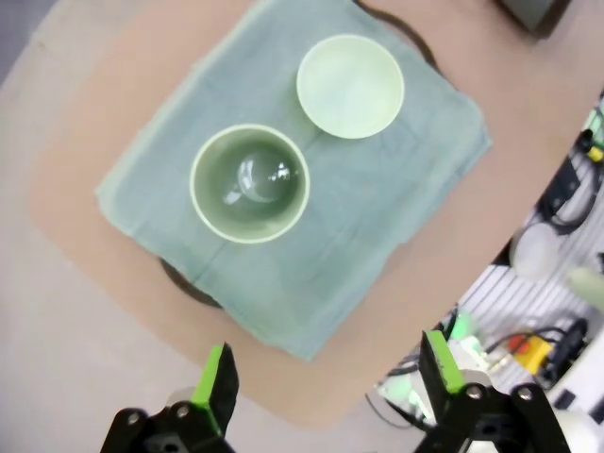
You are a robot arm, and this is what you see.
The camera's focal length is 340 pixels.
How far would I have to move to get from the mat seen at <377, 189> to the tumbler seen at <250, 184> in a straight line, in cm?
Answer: Approx. 15 cm
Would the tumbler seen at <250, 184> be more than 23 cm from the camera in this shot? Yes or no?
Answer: Yes
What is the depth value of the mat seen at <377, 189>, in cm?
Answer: Approx. 41 cm
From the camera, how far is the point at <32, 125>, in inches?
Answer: Approx. 45 in
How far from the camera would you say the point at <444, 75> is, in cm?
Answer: Approx. 39 cm
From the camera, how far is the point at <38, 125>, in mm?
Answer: Approx. 1144 mm
